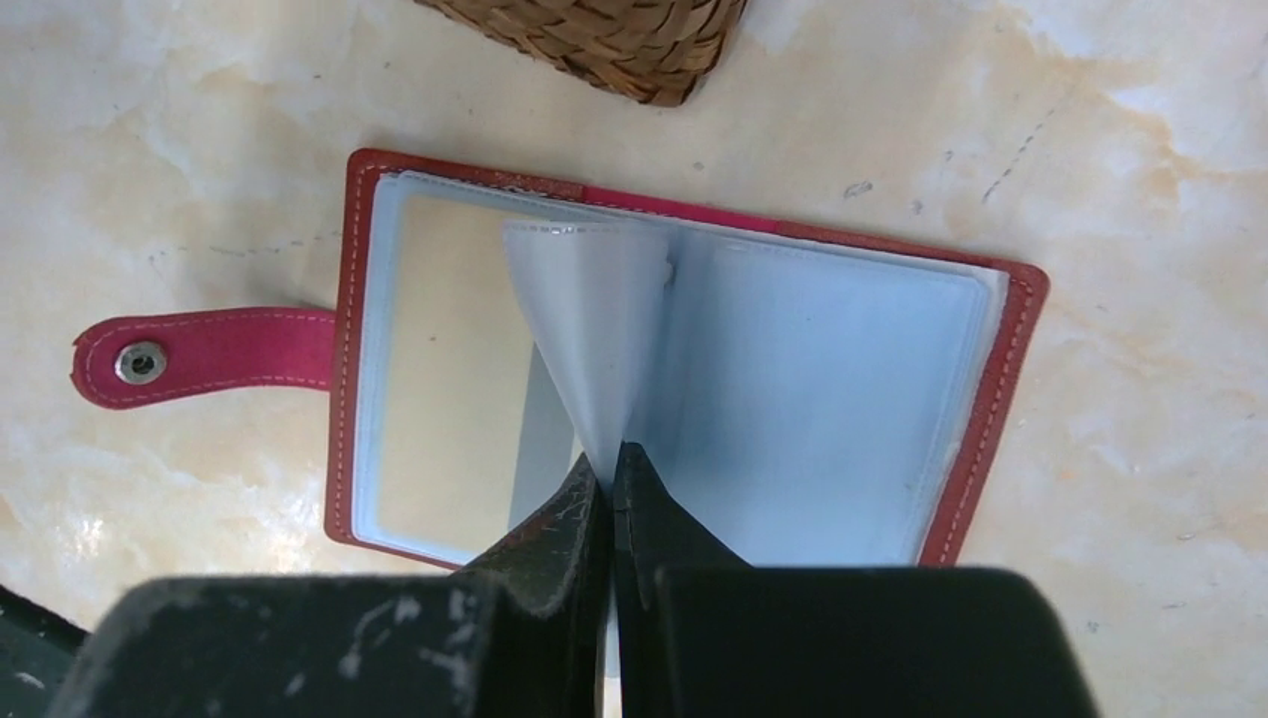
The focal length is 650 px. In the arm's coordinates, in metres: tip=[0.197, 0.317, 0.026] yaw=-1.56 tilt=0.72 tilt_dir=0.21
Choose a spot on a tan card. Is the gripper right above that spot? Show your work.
Tan card: pixel (447, 404)
Spot straight below the gripper: (626, 438)
Error right in the picture ≈ -0.047 m
Error up in the picture ≈ 0.007 m
Picture right, in the arm's axes = (cos(yaw), sin(yaw)) = (cos(-1.56), sin(-1.56)) = (0.011, -1.000)
Picture up, in the arm's axes = (-sin(yaw), cos(yaw)) = (1.000, 0.011)
Move = error right × picture right + error up × picture up = -0.047 × (0.011, -1.000) + 0.007 × (1.000, 0.011) = (0.006, 0.047) m
New position = tip + move = (0.197, 0.317) + (0.006, 0.047) = (0.203, 0.364) m
Length of the move = √(0.006² + 0.047²) = 0.047 m
Lined up (within 0.02 m)? 0.047 ≥ 0.02, so no
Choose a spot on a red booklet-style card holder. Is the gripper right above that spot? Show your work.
Red booklet-style card holder: pixel (808, 404)
Spot straight below the gripper: (626, 438)
Error right in the picture ≈ 0.043 m
Error up in the picture ≈ 0.011 m
Picture right, in the arm's axes = (cos(yaw), sin(yaw)) = (cos(-1.56), sin(-1.56)) = (0.011, -1.000)
Picture up, in the arm's axes = (-sin(yaw), cos(yaw)) = (1.000, 0.011)
Move = error right × picture right + error up × picture up = 0.043 × (0.011, -1.000) + 0.011 × (1.000, 0.011) = (0.011, -0.043) m
New position = tip + move = (0.197, 0.317) + (0.011, -0.043) = (0.208, 0.274) m
Length of the move = √(0.011² + (-0.043)²) = 0.044 m
Lined up (within 0.02 m)? 0.044 ≥ 0.02, so no
